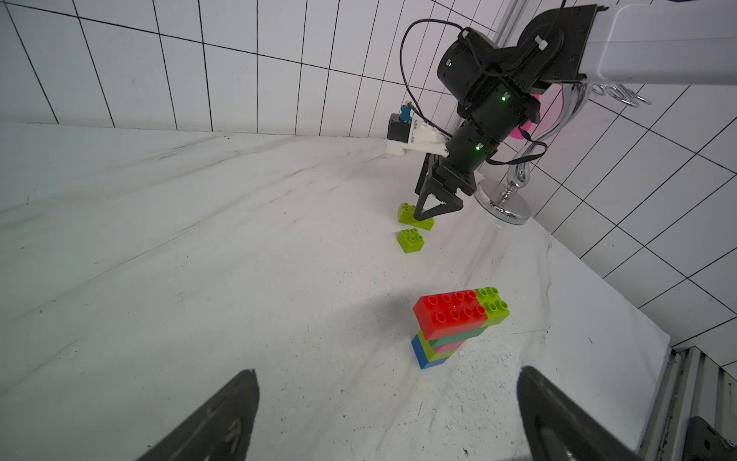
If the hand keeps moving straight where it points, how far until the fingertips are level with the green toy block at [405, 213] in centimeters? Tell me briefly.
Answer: 35.1 cm ahead.
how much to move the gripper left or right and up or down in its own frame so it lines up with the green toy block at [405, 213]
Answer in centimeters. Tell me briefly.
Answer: You'd move 4.2 cm right and 8.9 cm down.
